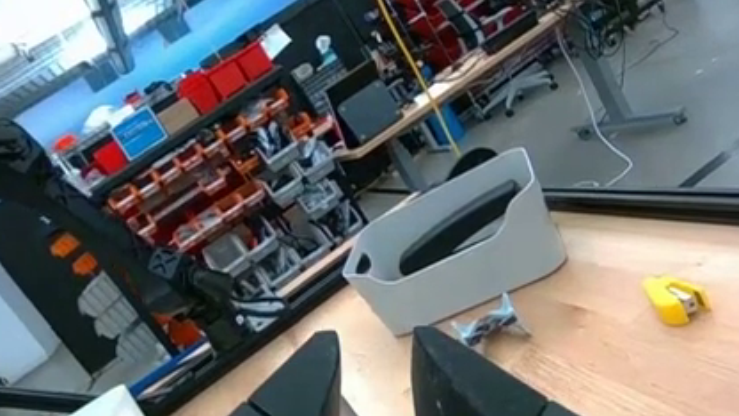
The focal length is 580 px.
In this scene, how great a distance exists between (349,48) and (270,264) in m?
2.150

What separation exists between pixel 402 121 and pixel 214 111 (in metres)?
0.782

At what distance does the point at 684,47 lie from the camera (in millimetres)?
3927

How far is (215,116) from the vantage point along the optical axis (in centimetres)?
236.5

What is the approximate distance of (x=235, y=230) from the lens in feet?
7.904

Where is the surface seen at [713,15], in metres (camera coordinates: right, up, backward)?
(2.302, 1.288, -4.204)

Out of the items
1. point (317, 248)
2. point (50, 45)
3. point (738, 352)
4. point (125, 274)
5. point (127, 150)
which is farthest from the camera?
point (50, 45)

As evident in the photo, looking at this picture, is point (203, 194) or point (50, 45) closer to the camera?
point (203, 194)

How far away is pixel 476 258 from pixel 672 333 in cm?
16.8

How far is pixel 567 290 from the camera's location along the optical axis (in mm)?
479

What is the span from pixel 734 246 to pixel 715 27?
418.6cm

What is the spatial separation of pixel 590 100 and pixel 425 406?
3.852 metres

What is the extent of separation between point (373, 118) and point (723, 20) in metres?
2.853

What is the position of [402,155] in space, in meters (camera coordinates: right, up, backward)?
(0.148, 0.246, -2.815)

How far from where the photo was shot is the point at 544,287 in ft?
1.643

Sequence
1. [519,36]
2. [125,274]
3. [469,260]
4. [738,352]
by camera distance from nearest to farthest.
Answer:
[738,352] < [469,260] < [125,274] < [519,36]

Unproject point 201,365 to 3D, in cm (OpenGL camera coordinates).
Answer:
(-22.8, -21.3, -74.9)

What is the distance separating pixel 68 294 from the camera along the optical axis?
3.890 meters

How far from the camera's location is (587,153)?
3237mm

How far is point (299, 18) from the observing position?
4.053m

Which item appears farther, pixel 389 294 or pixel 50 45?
pixel 50 45

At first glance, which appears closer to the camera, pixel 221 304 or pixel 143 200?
pixel 221 304

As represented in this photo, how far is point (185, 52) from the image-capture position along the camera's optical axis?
4385 millimetres
